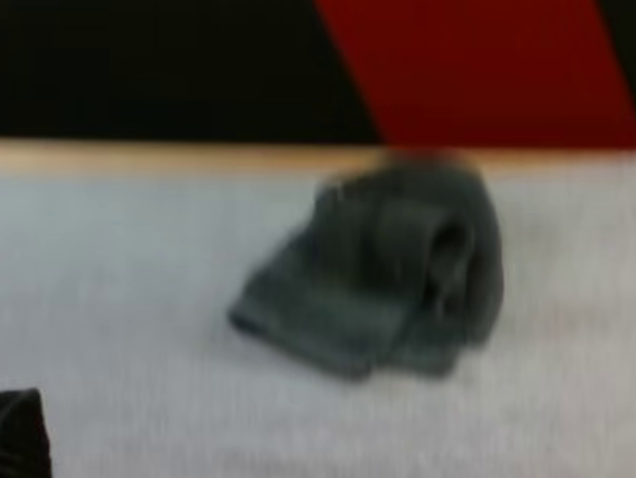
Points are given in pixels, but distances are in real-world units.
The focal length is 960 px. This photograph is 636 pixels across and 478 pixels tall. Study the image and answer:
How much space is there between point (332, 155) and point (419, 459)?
1.141 ft

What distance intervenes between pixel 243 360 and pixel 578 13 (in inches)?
19.99

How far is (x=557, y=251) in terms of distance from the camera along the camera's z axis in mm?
706

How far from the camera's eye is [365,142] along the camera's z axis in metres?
1.072

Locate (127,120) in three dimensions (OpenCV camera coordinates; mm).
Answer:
(-225, -140, 1138)

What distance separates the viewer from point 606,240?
0.710 meters

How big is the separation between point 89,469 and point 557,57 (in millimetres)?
621

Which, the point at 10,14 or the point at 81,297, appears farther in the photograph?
the point at 10,14

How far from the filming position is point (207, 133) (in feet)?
3.667

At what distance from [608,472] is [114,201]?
1.503 feet

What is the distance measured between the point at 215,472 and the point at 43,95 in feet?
2.304

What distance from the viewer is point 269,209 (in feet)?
2.566

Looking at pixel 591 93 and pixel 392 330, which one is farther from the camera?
pixel 591 93

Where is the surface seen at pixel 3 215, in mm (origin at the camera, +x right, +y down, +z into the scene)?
(-263, -20, 811)

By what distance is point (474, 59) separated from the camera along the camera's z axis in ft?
3.222

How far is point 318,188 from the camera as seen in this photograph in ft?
2.611

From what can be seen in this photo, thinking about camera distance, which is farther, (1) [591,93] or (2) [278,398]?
(1) [591,93]

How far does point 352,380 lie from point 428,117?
48.0 cm

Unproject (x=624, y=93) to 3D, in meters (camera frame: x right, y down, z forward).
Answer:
(0.307, -0.146, 0.968)

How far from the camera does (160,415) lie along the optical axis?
615mm

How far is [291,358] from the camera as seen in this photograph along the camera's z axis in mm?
645
